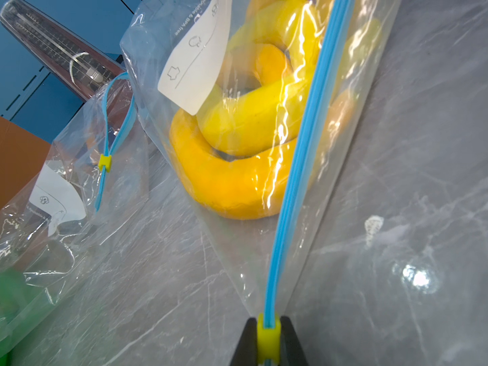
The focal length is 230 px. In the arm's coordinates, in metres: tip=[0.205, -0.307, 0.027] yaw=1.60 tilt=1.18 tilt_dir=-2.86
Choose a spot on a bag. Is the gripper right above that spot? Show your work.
Bag: pixel (221, 61)
Spot straight below the gripper: (270, 329)
Error right in the picture ≈ -0.005 m
Error up in the picture ≈ 0.135 m
Picture right, in the arm's axes = (cos(yaw), sin(yaw)) = (cos(1.60), sin(1.60)) = (-0.029, 1.000)
Picture up, in the arm's axes = (-sin(yaw), cos(yaw)) = (-1.000, -0.029)
Move = error right × picture right + error up × picture up = -0.005 × (-0.029, 1.000) + 0.135 × (-1.000, -0.029) = (-0.135, -0.009) m
Target = tip + move = (0.205, -0.307) + (-0.135, -0.009) = (0.070, -0.316) m
Length of the move = √((-0.135)² + (-0.009)²) = 0.135 m
Lined up (within 0.02 m)? 0.135 ≥ 0.02, so no
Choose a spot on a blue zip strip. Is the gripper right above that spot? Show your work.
Blue zip strip: pixel (108, 150)
Spot straight below the gripper: (270, 329)
Error right in the picture ≈ -0.155 m
Error up in the picture ≈ 0.151 m
Picture right, in the arm's axes = (cos(yaw), sin(yaw)) = (cos(1.60), sin(1.60)) = (-0.029, 1.000)
Picture up, in the arm's axes = (-sin(yaw), cos(yaw)) = (-1.000, -0.029)
Move = error right × picture right + error up × picture up = -0.155 × (-0.029, 1.000) + 0.151 × (-1.000, -0.029) = (-0.147, -0.159) m
Target = tip + move = (0.205, -0.307) + (-0.147, -0.159) = (0.058, -0.466) m
Length of the move = √((-0.147)² + (-0.159)²) = 0.217 m
Lined up (within 0.02 m)? 0.217 ≥ 0.02, so no
